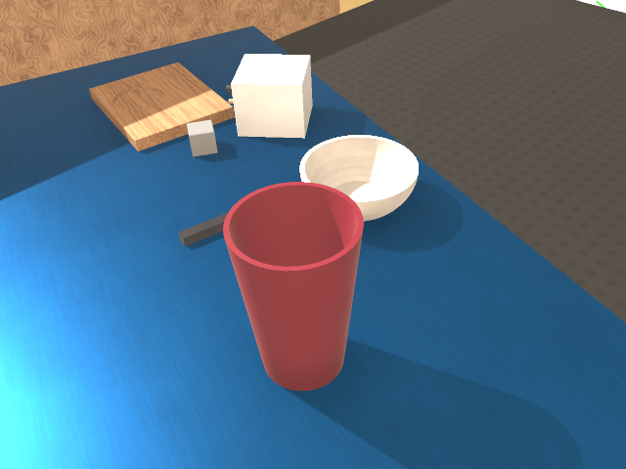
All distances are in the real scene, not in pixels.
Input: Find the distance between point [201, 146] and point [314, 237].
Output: 241 mm.
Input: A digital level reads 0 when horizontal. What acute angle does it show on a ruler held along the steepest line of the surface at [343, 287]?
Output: 84 degrees.
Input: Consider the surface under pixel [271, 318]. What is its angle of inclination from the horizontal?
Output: 84 degrees.
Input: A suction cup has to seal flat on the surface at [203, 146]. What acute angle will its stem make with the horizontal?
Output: 0 degrees.
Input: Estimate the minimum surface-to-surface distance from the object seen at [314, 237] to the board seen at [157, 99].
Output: 264 mm.
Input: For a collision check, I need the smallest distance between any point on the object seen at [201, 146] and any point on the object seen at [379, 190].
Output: 102 mm.
